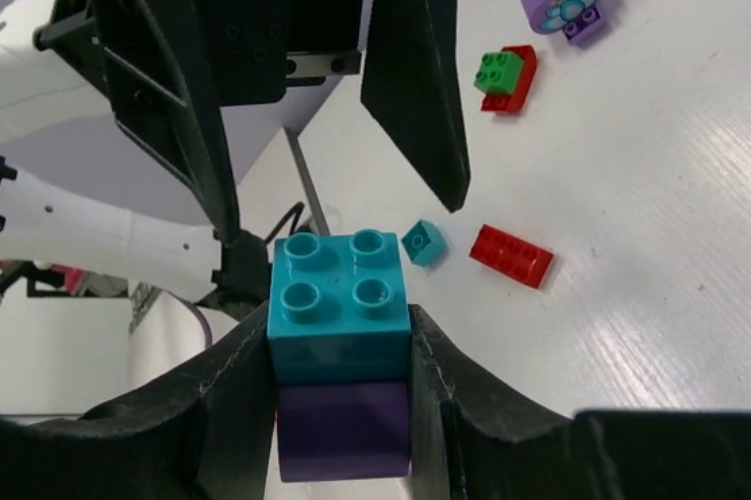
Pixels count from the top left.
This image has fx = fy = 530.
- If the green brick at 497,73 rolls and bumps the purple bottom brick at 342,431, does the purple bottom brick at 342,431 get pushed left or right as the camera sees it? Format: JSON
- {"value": "left"}
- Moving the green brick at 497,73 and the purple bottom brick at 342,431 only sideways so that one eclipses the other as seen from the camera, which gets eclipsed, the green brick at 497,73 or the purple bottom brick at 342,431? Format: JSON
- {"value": "the green brick"}
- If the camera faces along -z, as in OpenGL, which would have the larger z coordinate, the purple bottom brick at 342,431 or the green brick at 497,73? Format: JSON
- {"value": "the purple bottom brick"}
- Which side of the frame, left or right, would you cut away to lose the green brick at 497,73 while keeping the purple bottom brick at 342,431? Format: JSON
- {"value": "right"}
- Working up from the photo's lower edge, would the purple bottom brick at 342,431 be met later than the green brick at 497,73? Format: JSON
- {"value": "no"}
